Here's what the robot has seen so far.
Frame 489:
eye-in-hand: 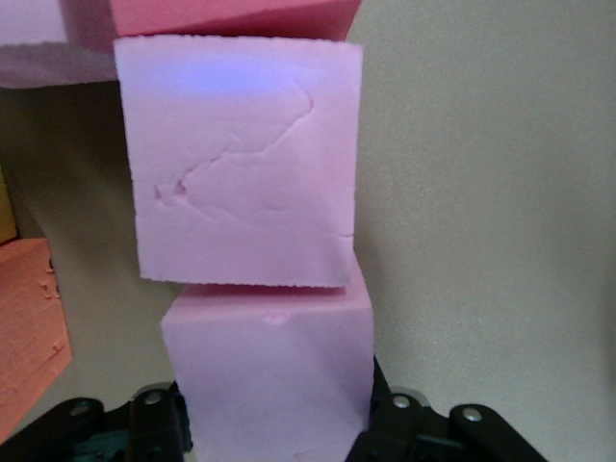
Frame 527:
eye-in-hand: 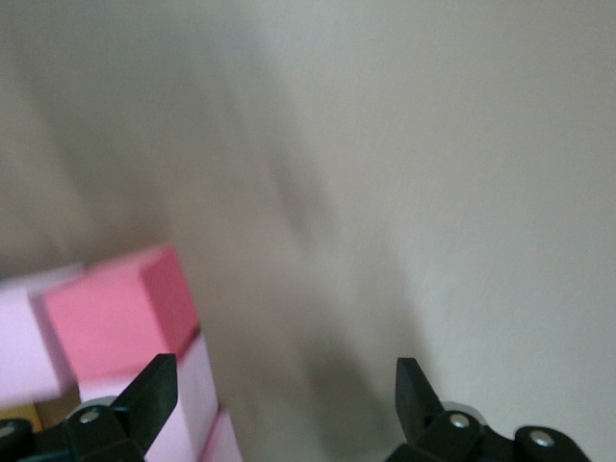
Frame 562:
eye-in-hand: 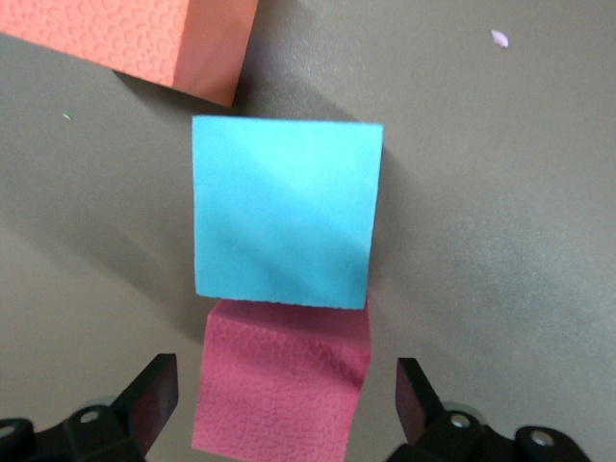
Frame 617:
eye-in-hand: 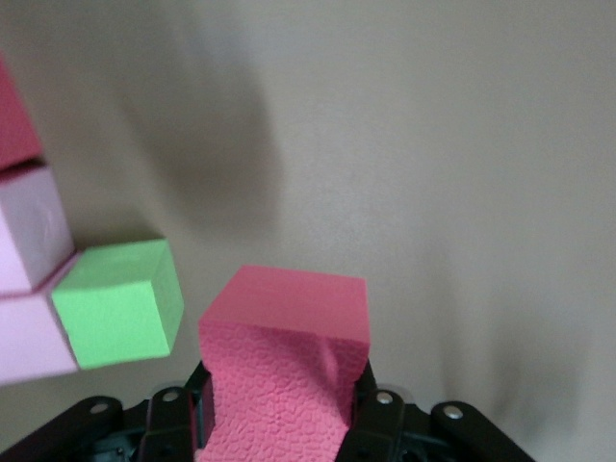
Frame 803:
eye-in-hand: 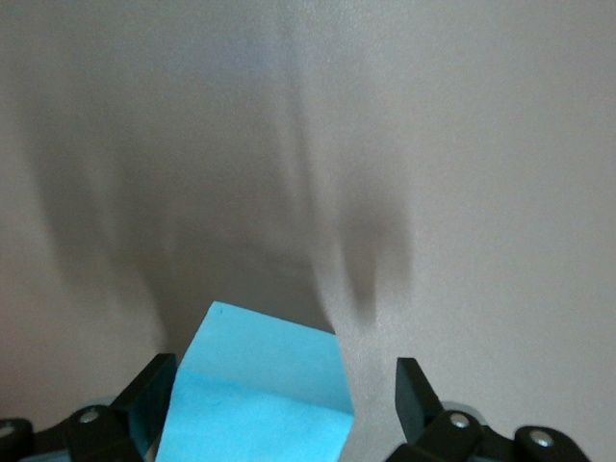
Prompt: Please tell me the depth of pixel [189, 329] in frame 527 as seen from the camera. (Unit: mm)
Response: 253 mm.

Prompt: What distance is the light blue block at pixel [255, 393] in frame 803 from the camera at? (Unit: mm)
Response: Approximately 118 mm.

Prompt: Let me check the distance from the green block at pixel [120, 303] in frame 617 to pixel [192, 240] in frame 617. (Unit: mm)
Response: Around 71 mm, point to point.

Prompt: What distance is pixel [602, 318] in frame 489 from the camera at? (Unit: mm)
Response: It's 169 mm away.

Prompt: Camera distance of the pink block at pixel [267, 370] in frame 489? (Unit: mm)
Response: About 108 mm from the camera.

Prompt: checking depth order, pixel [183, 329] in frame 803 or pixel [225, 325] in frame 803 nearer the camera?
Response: It's pixel [225, 325] in frame 803.

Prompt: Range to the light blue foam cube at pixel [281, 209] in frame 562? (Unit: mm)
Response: It's about 120 mm away.

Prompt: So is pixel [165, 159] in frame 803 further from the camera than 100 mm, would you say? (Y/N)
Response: Y

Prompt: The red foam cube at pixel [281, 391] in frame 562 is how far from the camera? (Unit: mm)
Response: Somewhere near 135 mm.

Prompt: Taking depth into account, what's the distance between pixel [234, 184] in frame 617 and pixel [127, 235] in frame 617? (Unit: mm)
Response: roughly 89 mm

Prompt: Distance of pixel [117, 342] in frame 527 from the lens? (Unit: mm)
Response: It's 213 mm away.

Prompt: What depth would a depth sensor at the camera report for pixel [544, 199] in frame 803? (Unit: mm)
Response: I'd estimate 169 mm.

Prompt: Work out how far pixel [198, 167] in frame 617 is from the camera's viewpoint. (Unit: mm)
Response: Approximately 263 mm.

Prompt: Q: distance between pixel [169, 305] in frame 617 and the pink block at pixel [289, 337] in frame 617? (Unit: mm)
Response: Around 171 mm, point to point.

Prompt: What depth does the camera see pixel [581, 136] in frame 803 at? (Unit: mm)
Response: It's about 164 mm away.

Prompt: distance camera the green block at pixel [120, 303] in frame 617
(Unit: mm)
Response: Somewhere near 232 mm.

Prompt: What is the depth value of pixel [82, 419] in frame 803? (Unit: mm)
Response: Maybe 102 mm.

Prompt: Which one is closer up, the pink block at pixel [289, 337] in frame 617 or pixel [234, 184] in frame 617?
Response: It's the pink block at pixel [289, 337] in frame 617.

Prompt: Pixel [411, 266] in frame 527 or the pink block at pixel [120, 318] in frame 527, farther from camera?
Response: I think pixel [411, 266] in frame 527.

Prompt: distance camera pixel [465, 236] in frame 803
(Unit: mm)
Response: 171 mm.

